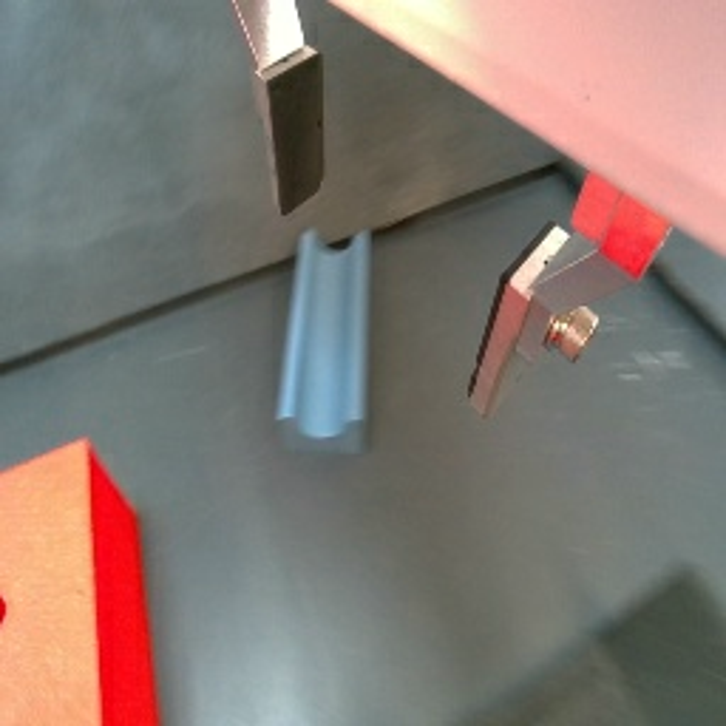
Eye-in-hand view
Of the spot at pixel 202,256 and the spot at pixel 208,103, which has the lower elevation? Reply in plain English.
Of the spot at pixel 202,256 and the spot at pixel 208,103, the spot at pixel 202,256 is lower.
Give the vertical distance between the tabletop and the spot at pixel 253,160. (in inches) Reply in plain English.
Relative to the tabletop, the height of the spot at pixel 253,160 is 1.7 inches.
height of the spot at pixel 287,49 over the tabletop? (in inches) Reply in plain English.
Measured up from the tabletop, the spot at pixel 287,49 is at 5.2 inches.
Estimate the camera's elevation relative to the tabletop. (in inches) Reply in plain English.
The lens's height over the tabletop is 7.6 inches.
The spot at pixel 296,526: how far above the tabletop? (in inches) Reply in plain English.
Relative to the tabletop, the height of the spot at pixel 296,526 is 0.0 inches.
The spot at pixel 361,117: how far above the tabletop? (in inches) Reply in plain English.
Measured up from the tabletop, the spot at pixel 361,117 is at 1.9 inches.
